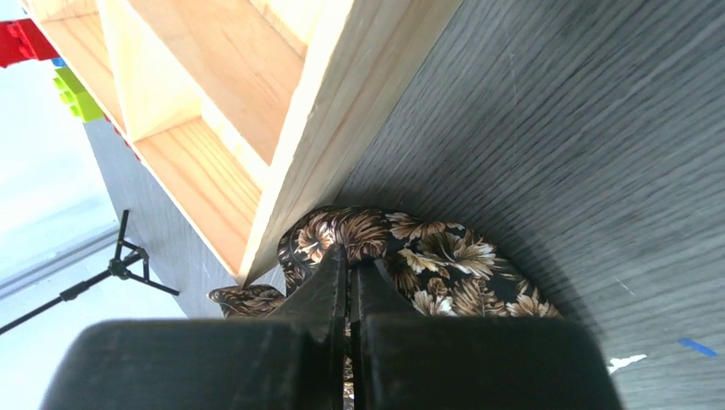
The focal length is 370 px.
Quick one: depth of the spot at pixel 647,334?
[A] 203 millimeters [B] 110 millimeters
B

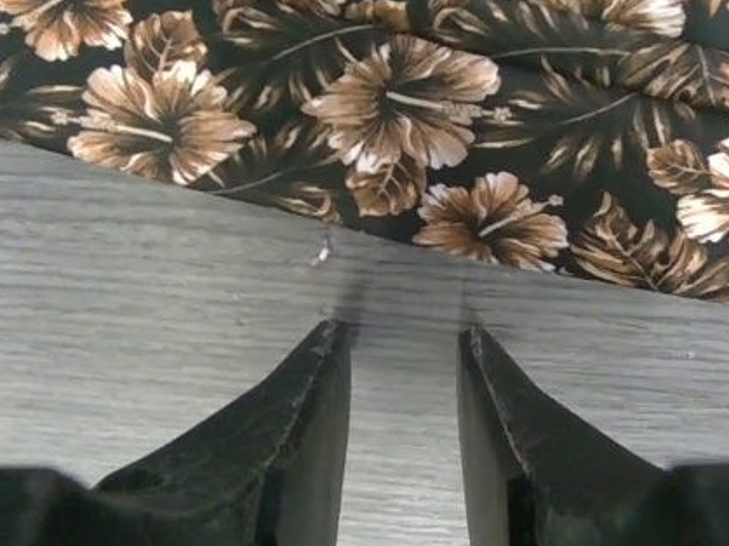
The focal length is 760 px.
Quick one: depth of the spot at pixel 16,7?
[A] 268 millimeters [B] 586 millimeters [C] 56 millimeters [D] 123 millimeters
D

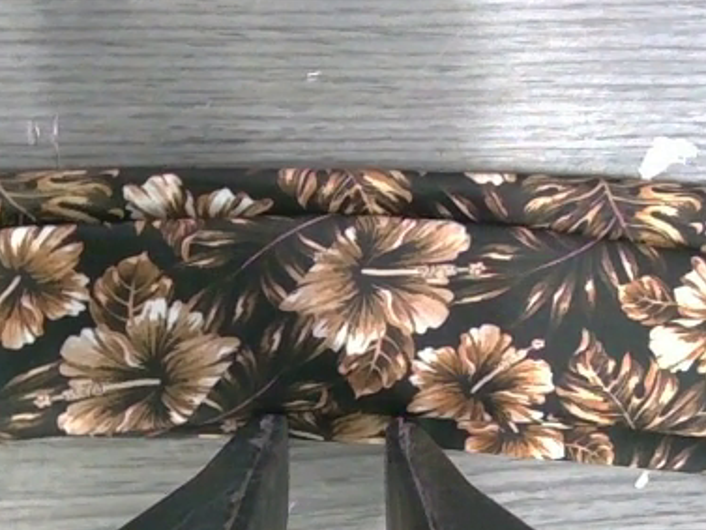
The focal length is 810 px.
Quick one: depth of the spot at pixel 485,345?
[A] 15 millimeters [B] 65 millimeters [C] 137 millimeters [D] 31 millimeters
C

